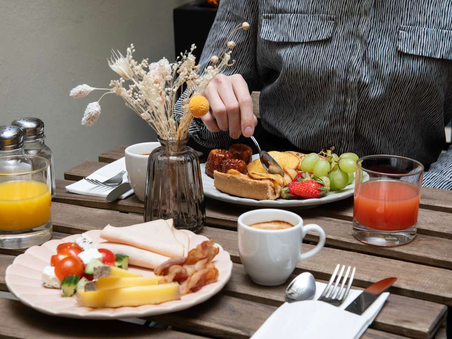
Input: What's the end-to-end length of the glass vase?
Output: Best guess, 10.6 centimeters.
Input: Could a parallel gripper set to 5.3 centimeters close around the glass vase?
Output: no
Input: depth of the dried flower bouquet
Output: Roughly 91.5 centimeters.
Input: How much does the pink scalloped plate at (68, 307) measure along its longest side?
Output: I'd say 21.3 centimeters.
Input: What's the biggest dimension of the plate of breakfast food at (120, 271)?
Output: 22.3 centimeters end to end.
